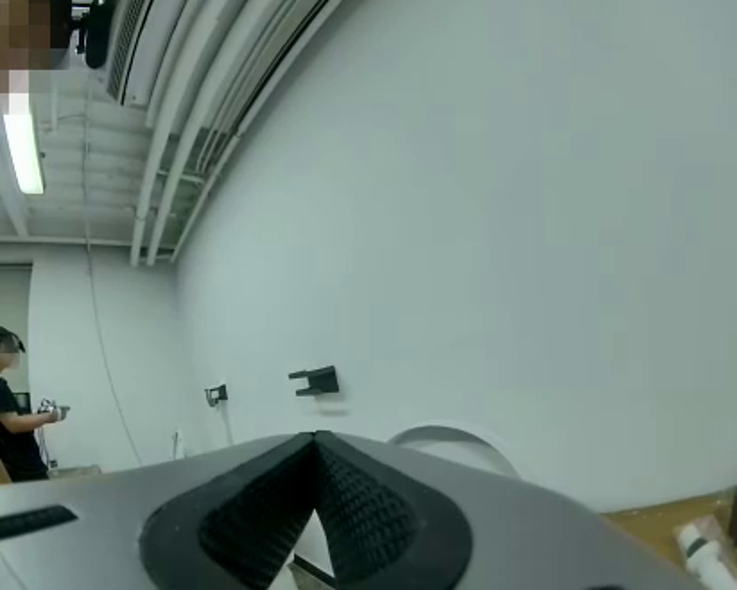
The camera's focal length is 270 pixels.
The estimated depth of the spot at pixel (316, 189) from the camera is 100.5 centimeters.
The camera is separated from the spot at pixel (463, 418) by 64.6 centimeters.
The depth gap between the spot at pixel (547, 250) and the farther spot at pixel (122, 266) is 158.4 centimeters.
